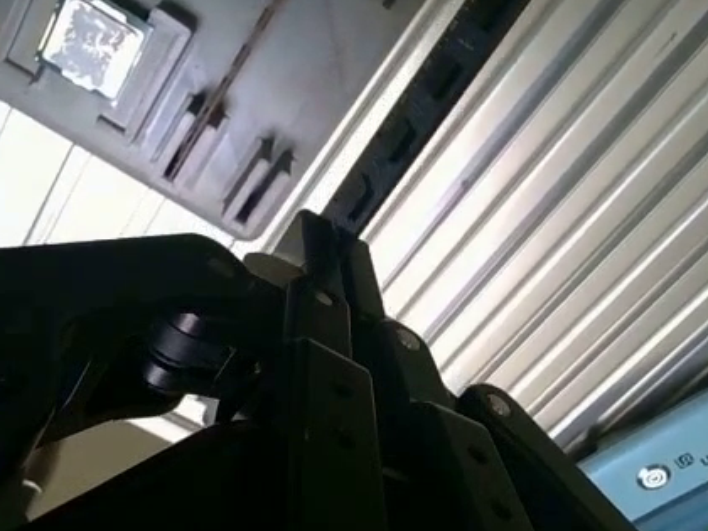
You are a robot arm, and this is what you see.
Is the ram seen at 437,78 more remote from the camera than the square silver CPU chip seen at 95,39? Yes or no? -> no
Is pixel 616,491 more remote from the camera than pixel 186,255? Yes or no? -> yes
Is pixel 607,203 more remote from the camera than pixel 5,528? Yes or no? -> yes
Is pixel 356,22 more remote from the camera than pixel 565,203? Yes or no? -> no
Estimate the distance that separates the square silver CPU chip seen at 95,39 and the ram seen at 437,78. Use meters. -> 0.172 m
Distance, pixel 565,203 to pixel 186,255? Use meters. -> 0.254 m
